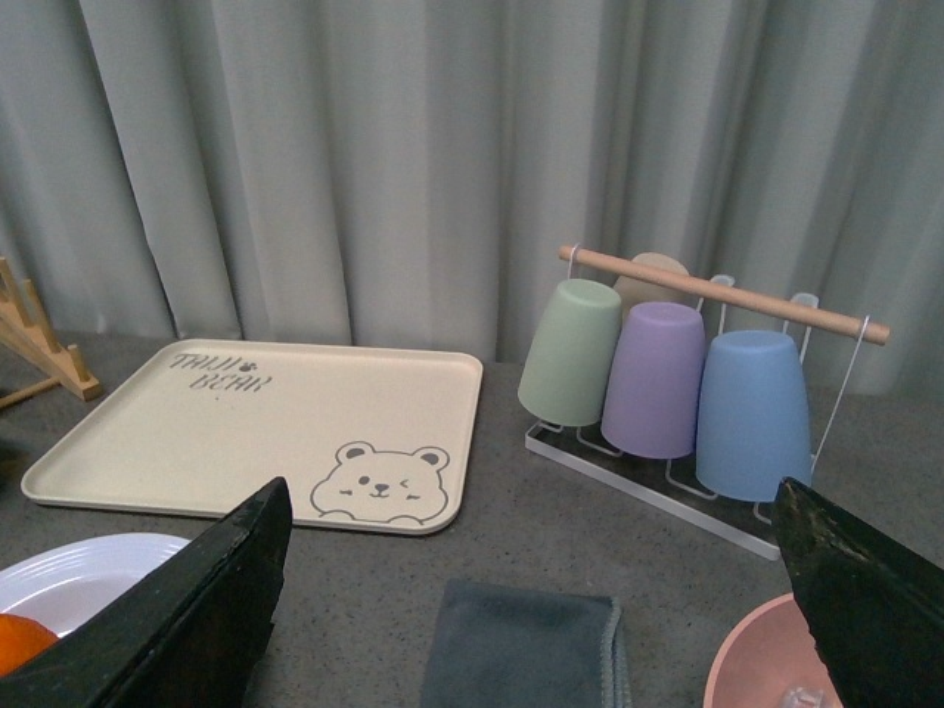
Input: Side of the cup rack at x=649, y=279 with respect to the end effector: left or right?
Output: right
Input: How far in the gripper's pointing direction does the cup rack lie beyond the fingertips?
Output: 373 mm
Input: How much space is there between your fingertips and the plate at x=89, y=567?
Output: 429 mm
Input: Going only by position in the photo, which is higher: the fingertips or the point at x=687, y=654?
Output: the fingertips
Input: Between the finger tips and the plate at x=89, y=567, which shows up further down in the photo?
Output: the plate at x=89, y=567
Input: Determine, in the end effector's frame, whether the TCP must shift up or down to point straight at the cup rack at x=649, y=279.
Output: down
